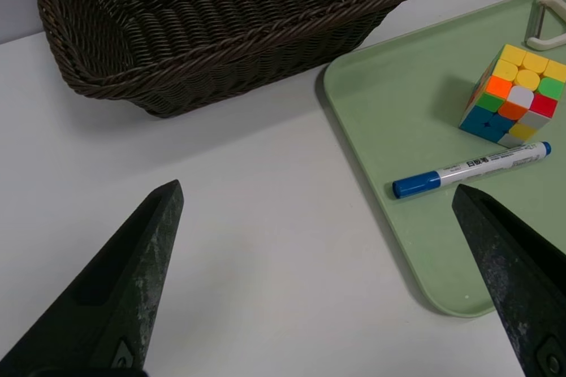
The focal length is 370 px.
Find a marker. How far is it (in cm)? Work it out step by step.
Location: (470, 169)
Endpoints: (392, 191), (551, 147)
Size in the image = √((551 − 392)² + (191 − 147)²) = 165 px
Real size ≈ 14.6 cm
Depth = focal length × real size / size in the image = 370 × 14.6 / 165 = 32.7 cm
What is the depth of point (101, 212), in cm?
33.5
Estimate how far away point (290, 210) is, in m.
0.326
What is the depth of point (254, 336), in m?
0.293
